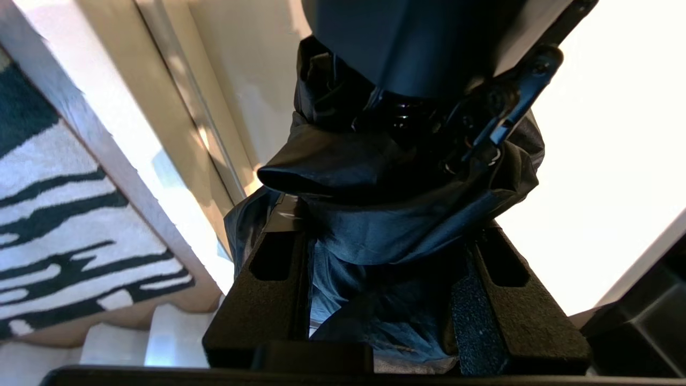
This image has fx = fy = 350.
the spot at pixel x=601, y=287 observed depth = 0.472 meters
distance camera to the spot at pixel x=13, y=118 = 0.513 meters
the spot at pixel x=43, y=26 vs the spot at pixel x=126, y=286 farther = the spot at pixel x=126, y=286
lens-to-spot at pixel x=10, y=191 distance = 0.585 meters
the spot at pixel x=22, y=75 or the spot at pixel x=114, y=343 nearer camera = the spot at pixel x=22, y=75
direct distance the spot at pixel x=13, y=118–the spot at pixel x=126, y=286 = 0.451 meters
